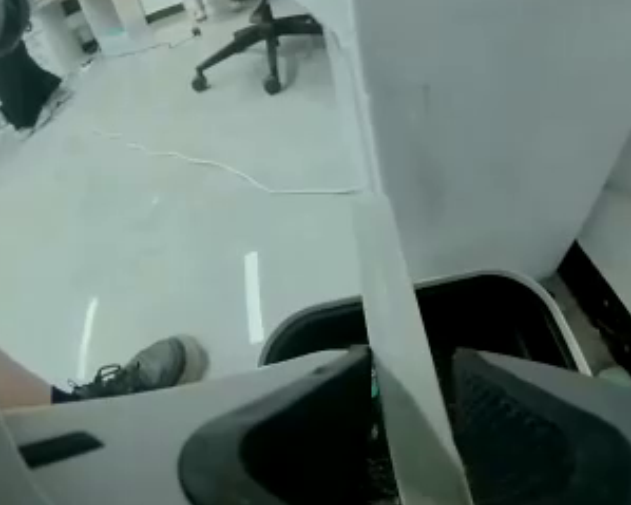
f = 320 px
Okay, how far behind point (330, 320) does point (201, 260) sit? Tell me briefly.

Estimated 407 millimeters.

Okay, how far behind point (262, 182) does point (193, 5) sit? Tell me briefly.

Estimated 1208 millimeters.

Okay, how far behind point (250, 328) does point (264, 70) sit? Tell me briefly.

Estimated 602 millimeters.

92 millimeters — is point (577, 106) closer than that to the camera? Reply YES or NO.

NO

